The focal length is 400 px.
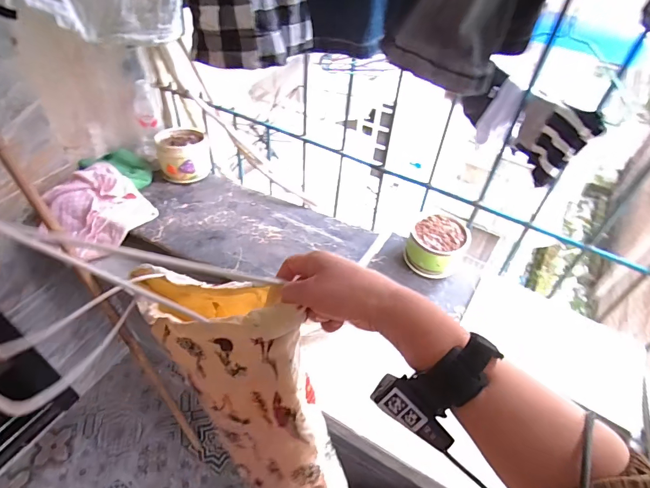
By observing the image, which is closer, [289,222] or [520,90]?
[520,90]

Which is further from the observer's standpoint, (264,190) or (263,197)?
(264,190)

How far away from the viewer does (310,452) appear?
0.42m

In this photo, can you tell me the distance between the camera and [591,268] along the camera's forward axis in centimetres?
86.6

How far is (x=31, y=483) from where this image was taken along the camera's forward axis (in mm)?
1226

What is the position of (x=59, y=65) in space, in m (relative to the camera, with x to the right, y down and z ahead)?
(-0.616, -0.414, 0.925)

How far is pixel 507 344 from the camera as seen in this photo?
3.287 feet

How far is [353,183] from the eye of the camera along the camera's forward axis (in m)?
1.01

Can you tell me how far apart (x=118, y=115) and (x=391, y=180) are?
2.547 feet

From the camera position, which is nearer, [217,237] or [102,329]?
[217,237]

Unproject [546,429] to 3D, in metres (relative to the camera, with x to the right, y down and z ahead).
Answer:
(0.156, 0.131, 0.281)

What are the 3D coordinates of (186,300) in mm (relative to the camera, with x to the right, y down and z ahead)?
(-200, 82, 575)

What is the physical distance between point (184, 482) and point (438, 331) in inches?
49.44

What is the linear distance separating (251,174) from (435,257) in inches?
29.54

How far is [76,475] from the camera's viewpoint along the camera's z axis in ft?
4.13

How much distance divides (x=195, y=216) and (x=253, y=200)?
0.551ft

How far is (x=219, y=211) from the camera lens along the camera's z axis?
103.3 cm

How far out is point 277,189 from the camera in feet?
3.81

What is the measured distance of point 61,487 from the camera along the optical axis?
123.5 centimetres

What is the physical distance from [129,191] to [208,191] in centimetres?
20.0

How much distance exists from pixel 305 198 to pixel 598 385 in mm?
804

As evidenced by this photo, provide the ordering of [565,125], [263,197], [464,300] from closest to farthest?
[565,125]
[464,300]
[263,197]

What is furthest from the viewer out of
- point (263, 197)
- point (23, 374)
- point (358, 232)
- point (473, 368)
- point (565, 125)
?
point (23, 374)
